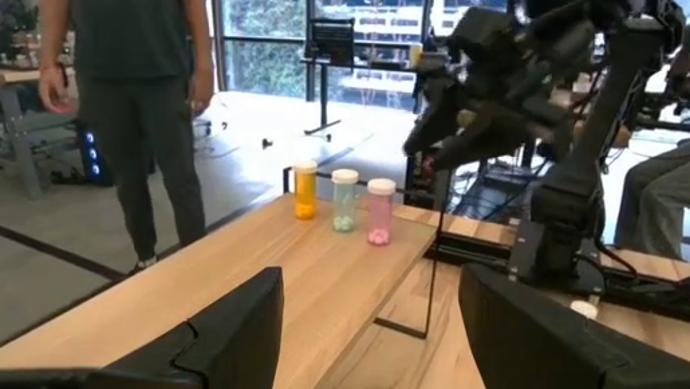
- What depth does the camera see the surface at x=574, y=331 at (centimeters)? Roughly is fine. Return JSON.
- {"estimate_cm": 7}
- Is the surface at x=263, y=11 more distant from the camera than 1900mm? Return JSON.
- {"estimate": true}
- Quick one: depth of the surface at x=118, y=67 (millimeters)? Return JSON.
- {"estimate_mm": 1463}
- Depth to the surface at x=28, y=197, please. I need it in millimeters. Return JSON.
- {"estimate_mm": 2936}
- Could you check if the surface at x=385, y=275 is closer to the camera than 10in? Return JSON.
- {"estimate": false}
